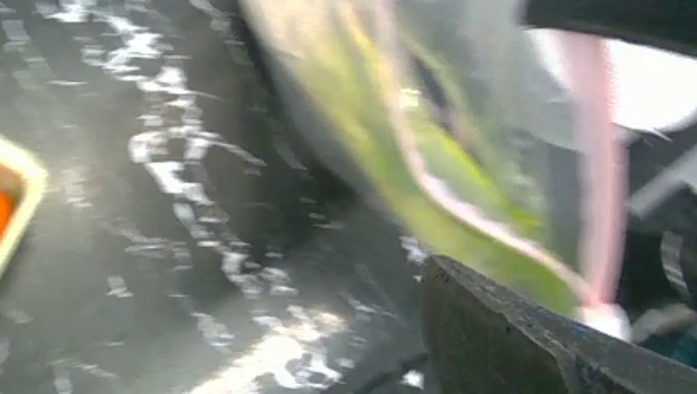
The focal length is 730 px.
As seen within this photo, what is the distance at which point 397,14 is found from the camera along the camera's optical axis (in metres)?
0.257

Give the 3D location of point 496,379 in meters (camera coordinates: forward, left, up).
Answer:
(0.116, -0.022, -0.028)

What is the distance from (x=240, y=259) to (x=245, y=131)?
9.3 centimetres

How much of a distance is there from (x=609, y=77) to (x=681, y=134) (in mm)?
514

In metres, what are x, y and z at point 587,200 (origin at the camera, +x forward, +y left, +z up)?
(0.246, -0.074, -0.001)

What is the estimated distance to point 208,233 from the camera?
0.496 metres

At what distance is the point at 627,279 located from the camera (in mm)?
615

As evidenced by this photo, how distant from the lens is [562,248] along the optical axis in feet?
0.834

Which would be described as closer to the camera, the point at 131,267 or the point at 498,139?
the point at 498,139

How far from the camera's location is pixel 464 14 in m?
0.258

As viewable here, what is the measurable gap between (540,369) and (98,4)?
46.7 cm

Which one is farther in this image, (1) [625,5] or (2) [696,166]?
(2) [696,166]

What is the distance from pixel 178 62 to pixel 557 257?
339 millimetres

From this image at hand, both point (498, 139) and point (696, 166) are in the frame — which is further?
point (696, 166)

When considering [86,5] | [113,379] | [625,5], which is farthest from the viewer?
[86,5]

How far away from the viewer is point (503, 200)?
10.40 inches

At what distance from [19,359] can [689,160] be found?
1.962 ft

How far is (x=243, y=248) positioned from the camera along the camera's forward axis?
50.6 centimetres

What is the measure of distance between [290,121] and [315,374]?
18.3 centimetres

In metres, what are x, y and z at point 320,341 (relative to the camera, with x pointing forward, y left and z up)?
(0.519, 0.021, -0.102)

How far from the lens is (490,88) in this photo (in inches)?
10.21

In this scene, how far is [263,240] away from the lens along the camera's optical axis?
0.514 meters

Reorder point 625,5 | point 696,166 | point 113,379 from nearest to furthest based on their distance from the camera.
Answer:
point 625,5, point 113,379, point 696,166
